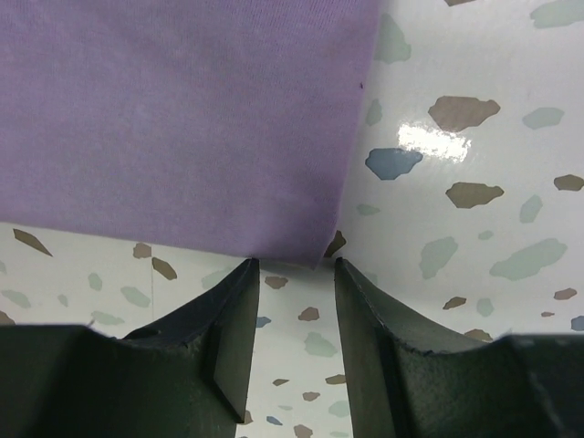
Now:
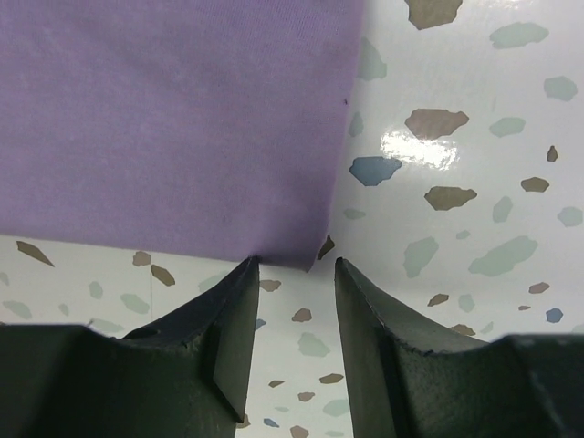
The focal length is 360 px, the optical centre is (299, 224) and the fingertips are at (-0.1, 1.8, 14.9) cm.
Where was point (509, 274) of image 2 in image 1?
[534, 278]
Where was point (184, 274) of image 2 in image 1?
[187, 268]
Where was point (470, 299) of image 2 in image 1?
[489, 304]
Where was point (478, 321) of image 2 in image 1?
[496, 326]
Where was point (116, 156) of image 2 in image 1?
[110, 140]
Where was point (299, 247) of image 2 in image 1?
[305, 244]
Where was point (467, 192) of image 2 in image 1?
[493, 190]
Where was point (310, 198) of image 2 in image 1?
[318, 192]
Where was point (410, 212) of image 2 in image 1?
[428, 209]
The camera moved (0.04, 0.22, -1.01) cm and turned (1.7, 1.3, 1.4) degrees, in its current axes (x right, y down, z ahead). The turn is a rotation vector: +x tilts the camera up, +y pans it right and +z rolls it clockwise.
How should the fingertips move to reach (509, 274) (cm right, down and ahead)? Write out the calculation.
In image 1: (534, 278)
Lens distortion: small
Without the rotation = (534, 278) rotated by (-1.7, -1.3, -1.4) degrees = (525, 282)
Parallax in x = 525 − 509 = 16 px
Pixels from centre = 525 − 299 = 226 px
Depth = (focal length × move right − pixels from centre × move ahead) ÷ parallax = (360 × 0.04 − 226 × (-1.01)) ÷ 16 = (14.4 − (-228.26)) ÷ 16 = 242.66 ÷ 16 = 15.2 cm
Right of the camera = (x − centre x) × depth ÷ focal length = (509 − 299) × 15.2 ÷ 360 = 8.9 cm
Down from the camera = (y − centre y) × depth ÷ focal length = (274 − 224) × 15.2 ÷ 360 = 2.1 cm
Offset = (right, down, depth) − fingertips = (8.9, 2.1, 15.2) − (-0.1, 1.8, 14.9) = (9.0, 0.3, 0.3) cm
Would the fingertips close on that exact spot? no
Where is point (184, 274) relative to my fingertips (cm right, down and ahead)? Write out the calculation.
In image 1: (187, 268)
Lens distortion: small
Without the rotation = (187, 268) rotated by (-1.7, -1.3, -1.4) degrees = (179, 282)
Parallax in y = 282 − 274 = 8 px, too small to triangulate
Estimated depth ≈ 16.9 cm
Right of the camera = (x − centre x) × depth ÷ focal length = (184 − 299) × 16.9 ÷ 360 = -5.4 cm
Down from the camera = (y − centre y) × depth ÷ focal length = (274 − 224) × 16.9 ÷ 360 = 2.3 cm
Offset = (right, down, depth) − fingertips = (-5.4, 2.3, 16.9) − (-0.1, 1.8, 14.9) = (-5.3, 0.5, 2.0) cm
Would the fingertips close on that exact spot? no
